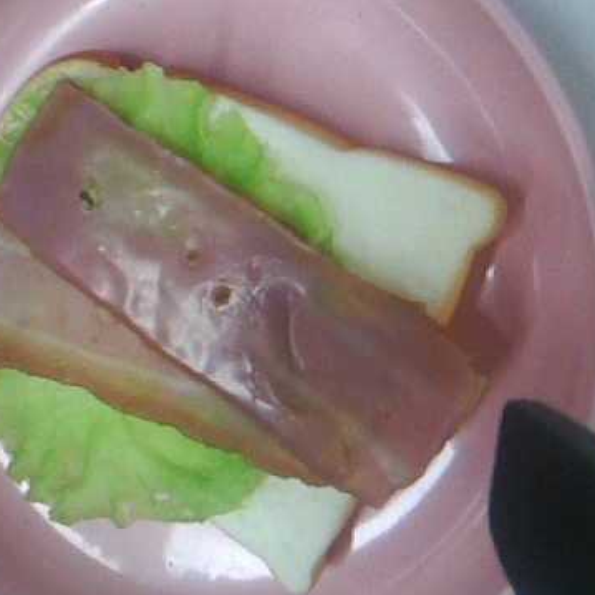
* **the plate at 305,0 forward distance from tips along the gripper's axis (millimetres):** 113
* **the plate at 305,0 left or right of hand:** right
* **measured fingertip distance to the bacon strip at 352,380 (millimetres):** 71
